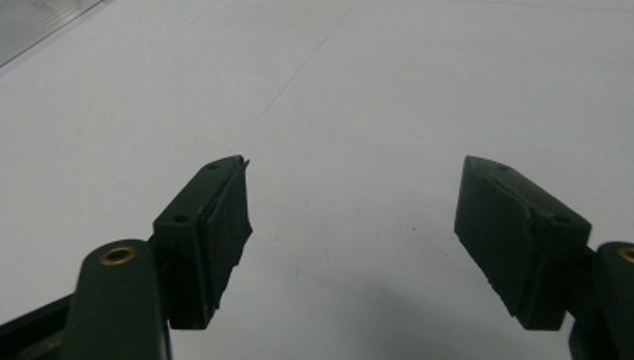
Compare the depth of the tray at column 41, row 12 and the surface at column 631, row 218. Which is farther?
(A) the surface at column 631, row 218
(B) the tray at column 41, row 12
B
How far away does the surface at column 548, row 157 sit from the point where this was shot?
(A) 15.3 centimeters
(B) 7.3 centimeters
A
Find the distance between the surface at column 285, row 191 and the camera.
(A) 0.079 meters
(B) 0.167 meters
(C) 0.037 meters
B
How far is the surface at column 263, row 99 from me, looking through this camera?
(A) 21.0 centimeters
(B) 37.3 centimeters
A
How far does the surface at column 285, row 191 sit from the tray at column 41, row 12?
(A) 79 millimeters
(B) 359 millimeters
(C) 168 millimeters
B
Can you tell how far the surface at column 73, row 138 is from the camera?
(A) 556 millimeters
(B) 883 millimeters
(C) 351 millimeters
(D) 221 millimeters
D
